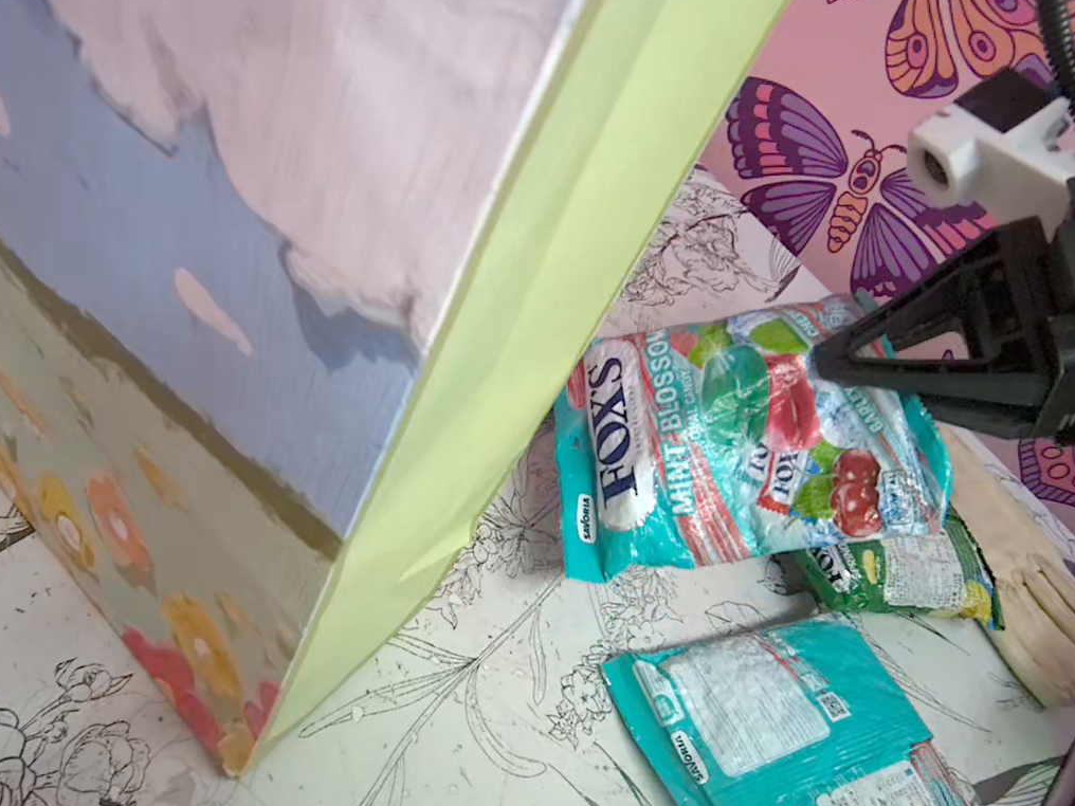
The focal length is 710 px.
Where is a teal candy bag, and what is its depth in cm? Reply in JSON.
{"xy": [724, 458], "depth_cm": 32.7}
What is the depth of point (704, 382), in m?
0.335
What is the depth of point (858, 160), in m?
0.683
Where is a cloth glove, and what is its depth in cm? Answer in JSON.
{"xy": [1062, 647], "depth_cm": 45.6}
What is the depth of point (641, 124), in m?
0.138
